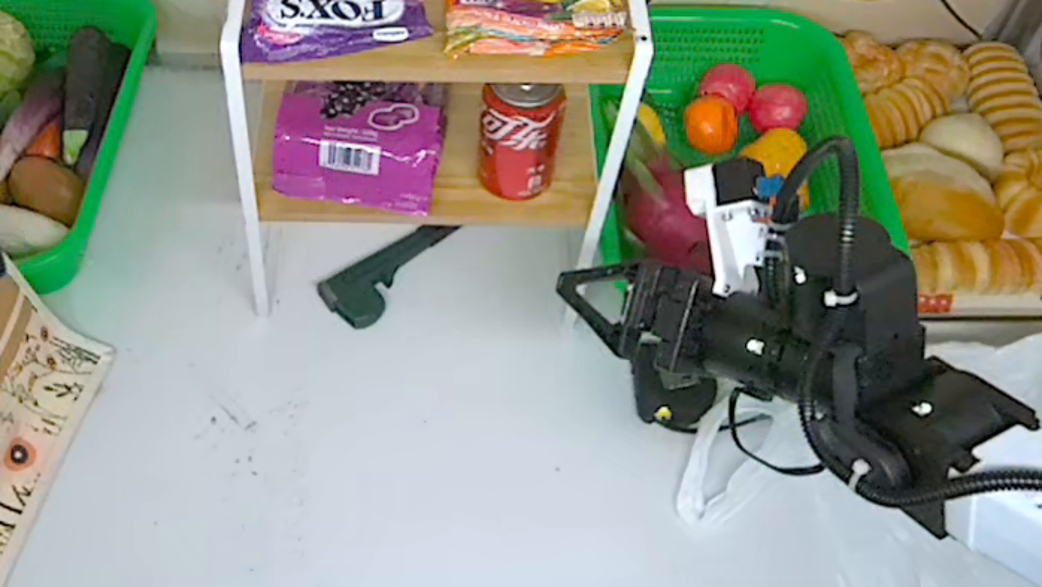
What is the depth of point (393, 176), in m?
0.86
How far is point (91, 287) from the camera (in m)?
1.05
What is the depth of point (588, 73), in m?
0.76
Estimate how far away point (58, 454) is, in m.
0.93
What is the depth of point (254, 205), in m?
0.88
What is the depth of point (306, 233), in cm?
107.7
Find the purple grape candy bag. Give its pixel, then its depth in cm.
(363, 144), 85.5 cm
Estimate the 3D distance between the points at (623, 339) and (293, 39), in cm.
30.0
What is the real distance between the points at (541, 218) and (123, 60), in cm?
47.2
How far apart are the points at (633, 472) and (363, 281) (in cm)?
29.4
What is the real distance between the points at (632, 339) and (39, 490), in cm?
51.5
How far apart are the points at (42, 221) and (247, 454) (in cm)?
29.6
